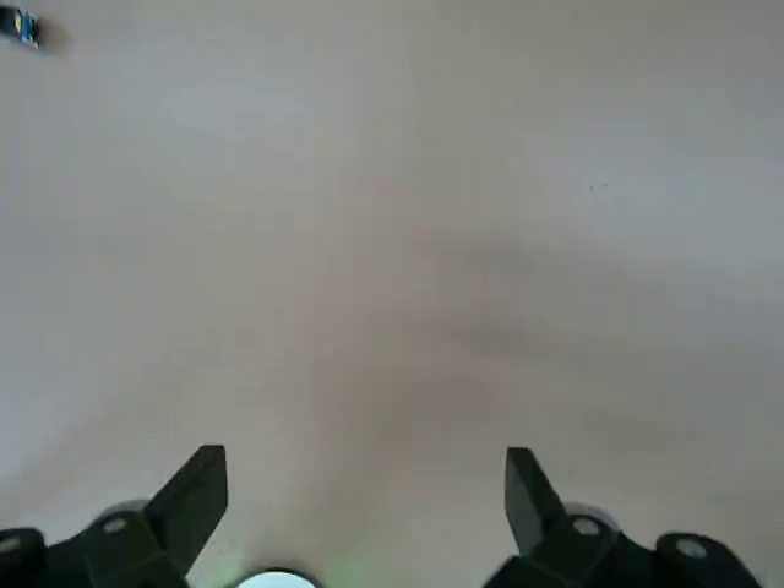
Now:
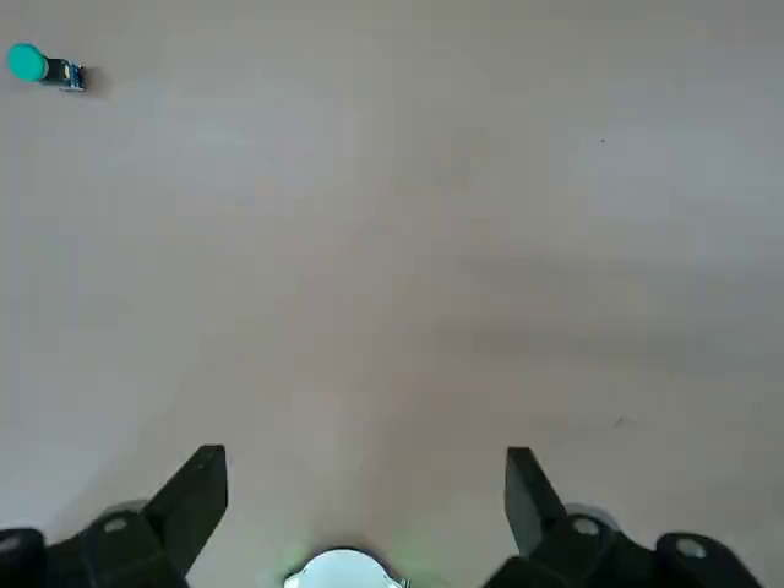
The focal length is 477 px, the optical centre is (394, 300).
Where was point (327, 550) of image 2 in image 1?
[261, 572]
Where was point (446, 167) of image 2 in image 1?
[437, 190]
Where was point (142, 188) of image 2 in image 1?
[100, 168]
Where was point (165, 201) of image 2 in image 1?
[125, 186]
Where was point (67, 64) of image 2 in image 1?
[20, 14]
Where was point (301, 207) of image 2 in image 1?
[277, 213]
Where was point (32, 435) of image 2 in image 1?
out of view
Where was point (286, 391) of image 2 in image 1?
[237, 404]
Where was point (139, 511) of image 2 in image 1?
on the gripper
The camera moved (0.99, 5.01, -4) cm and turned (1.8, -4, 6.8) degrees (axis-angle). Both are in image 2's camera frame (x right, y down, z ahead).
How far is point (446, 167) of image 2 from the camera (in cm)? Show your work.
In image 1: (437, 190)
Lens distortion: small
With the camera's turn undone = (437, 190) rotated by (-1.8, 4, -6.8) degrees = (458, 199)
Shift in y = 199 − 167 = 32 px
Pixels from centre = 199 − 300 = -101 px
Depth = (focal length × move down − pixels from centre × move ahead) / shift = (477 × 5.01 − (-101) × (-4)) / 32 = (2389.77 − 404) / 32 = 1985.77 / 32 = 62.1 cm
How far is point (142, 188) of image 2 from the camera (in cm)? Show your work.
In image 1: (100, 168)
Lens distortion: small
With the camera's turn undone = (100, 168) rotated by (-1.8, 4, -6.8) degrees = (134, 221)
Shift in y = 221 − 188 = 33 px
Pixels from centre = 221 − 300 = -79 px
Depth = (focal length × move down − pixels from centre × move ahead) / shift = (477 × 5.01 − (-79) × (-4)) / 33 = (2389.77 − 316) / 33 = 2073.77 / 33 = 62.8 cm
